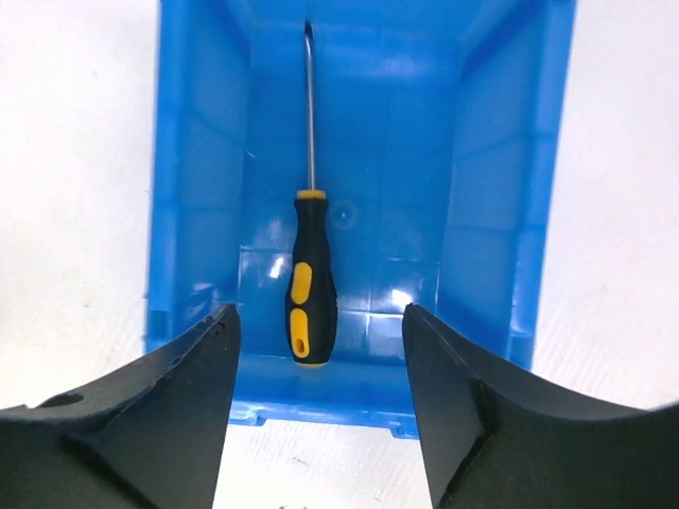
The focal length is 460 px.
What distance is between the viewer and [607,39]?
10.77 inches

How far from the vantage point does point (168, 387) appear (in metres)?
0.081

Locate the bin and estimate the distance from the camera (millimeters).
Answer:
[193,213], 189 millimeters

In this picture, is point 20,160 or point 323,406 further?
point 20,160

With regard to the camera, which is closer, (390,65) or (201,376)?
(201,376)

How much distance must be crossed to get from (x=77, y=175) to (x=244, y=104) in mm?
116

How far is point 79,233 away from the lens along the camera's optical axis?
0.923 feet

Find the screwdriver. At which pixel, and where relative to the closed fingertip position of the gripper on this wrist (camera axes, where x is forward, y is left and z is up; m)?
(312, 281), offset (0.107, 0.010, 0.004)

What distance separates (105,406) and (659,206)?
322 mm

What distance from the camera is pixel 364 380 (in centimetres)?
26.8

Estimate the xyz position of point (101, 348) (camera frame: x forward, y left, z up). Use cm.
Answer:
(28.8, 15.4, -6.0)

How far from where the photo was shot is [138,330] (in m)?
0.287

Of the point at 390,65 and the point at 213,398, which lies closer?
the point at 213,398

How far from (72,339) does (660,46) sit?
0.404 metres

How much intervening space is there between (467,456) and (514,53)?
17.6cm

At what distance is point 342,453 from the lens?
297 mm

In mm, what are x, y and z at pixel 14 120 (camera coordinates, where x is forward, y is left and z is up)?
(274, 201, 83)

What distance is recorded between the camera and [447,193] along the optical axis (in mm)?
281

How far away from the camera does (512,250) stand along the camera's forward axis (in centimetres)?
18.2
